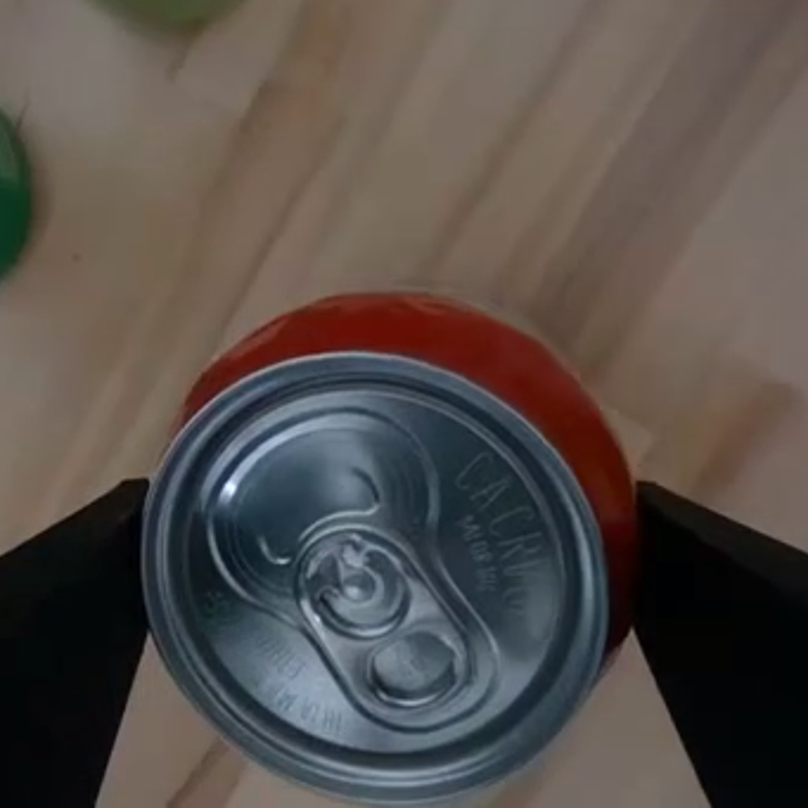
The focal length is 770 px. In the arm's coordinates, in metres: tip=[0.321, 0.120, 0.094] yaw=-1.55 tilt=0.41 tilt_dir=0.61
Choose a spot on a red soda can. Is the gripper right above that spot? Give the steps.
Red soda can: pixel (375, 572)
Going straight down, the gripper lands at: (391, 522)
Gap right in the picture: about 0.002 m
Gap up in the picture: about -0.002 m
Picture right, in the arm's axes = (cos(yaw), sin(yaw)) = (cos(-1.55), sin(-1.55)) = (0.021, -1.000)
Picture up, in the arm's axes = (-sin(yaw), cos(yaw)) = (1.000, 0.021)
Move = gap right * picture right + gap up * picture up = 0.002 * (0.021, -1.000) + (-0.002) * (1.000, 0.021) = (-0.002, -0.002) m
Target = tip + move = (0.321, 0.120) + (-0.002, -0.002) = (0.319, 0.118) m
Length of the move = sqrt((-0.002)^2 + (-0.002)^2) = 0.003 m
Lined up (within 0.02 m)? 0.003 < 0.02, so yes
